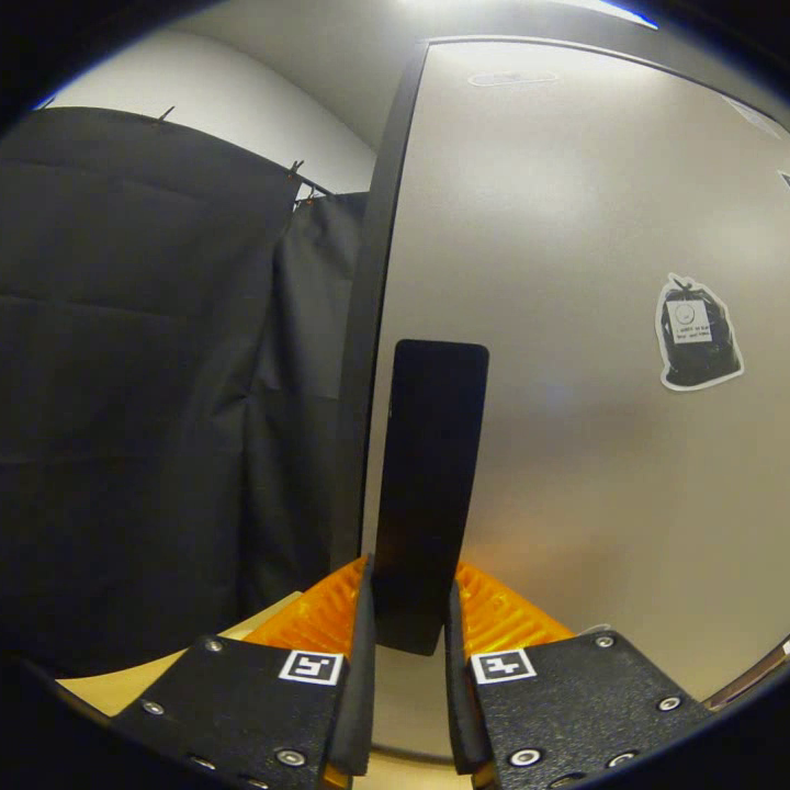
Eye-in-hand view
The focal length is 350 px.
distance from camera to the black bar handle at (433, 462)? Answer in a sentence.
The z-distance from the camera to the black bar handle at (433, 462) is 11.8 cm.
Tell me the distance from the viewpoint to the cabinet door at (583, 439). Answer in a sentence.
The range from the camera to the cabinet door at (583, 439) is 13.7 cm.
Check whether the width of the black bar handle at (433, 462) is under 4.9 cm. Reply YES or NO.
YES
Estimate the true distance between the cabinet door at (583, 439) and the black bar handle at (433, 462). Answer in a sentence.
Taking depth into account, the cabinet door at (583, 439) and the black bar handle at (433, 462) are 6.9 cm apart.
